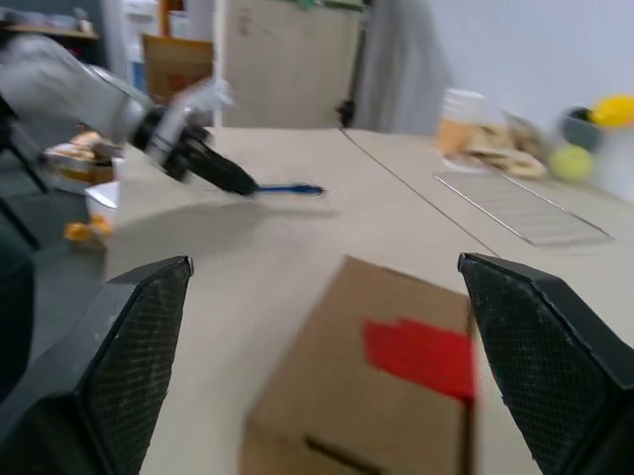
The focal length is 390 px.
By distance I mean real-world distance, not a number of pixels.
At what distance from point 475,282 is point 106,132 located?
15.03 inches

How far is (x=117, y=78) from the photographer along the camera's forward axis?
14.84 inches

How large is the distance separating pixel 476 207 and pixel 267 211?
29.7 cm

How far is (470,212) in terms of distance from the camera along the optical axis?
1.714ft

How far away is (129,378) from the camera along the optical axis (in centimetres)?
6.6

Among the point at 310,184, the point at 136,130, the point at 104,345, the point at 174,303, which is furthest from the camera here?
the point at 310,184

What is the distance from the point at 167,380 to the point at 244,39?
1122 mm

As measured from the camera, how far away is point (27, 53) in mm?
328

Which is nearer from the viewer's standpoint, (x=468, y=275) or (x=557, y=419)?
(x=557, y=419)

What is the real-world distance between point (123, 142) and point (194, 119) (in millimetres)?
76

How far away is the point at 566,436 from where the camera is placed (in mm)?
63

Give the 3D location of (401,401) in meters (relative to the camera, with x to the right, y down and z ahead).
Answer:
(0.040, 0.072, 0.170)

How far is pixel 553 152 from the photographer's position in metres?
0.729

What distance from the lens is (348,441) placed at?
0.496ft

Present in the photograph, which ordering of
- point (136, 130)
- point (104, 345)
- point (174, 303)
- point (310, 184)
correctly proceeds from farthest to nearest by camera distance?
point (310, 184) > point (136, 130) > point (174, 303) > point (104, 345)

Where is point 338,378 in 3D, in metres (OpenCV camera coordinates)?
(0.013, 0.065, 0.179)

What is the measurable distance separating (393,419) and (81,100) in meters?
0.370

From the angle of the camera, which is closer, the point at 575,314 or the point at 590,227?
the point at 575,314

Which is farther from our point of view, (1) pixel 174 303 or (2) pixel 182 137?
(2) pixel 182 137

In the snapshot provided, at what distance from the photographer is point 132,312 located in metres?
0.068

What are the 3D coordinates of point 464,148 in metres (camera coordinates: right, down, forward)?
(0.298, -0.170, 0.752)

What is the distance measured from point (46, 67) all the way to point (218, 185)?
0.590 feet

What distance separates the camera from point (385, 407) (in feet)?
0.548
